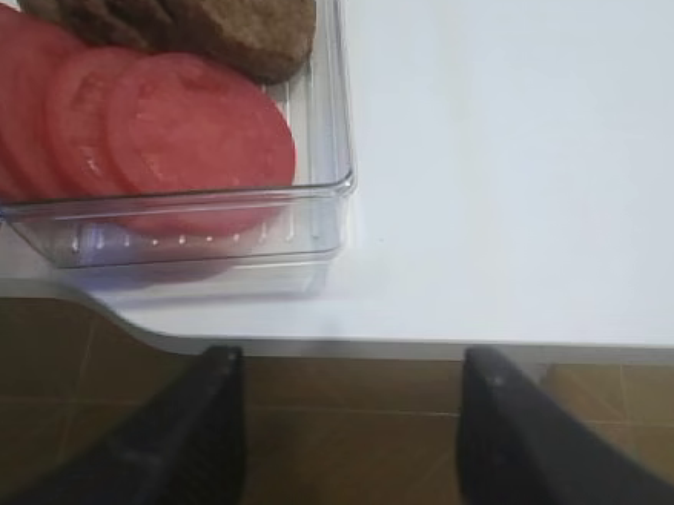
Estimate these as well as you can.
The axial distance from the jaws to the round red slice at pixel <82, 83> is 18.9cm.
In this image, the round red slice at pixel <82, 83> sits on the gripper's left.
Viewed through the wrist-mounted camera, the round red slice at pixel <82, 83> is displaced vertically from the gripper's boresight by 2.0cm up.
